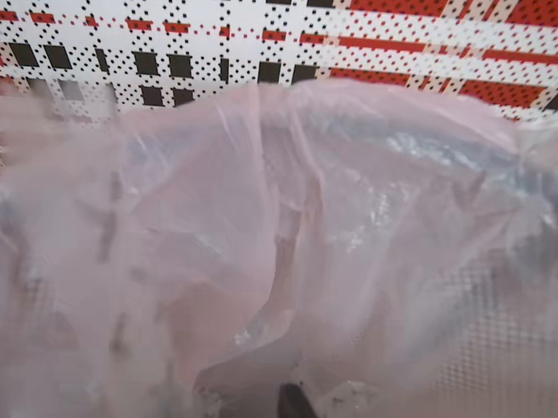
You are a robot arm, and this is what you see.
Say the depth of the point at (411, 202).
12.2 cm
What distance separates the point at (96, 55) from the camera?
28.2 cm
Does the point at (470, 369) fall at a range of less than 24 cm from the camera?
Yes
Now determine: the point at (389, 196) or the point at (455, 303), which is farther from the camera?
The point at (455, 303)
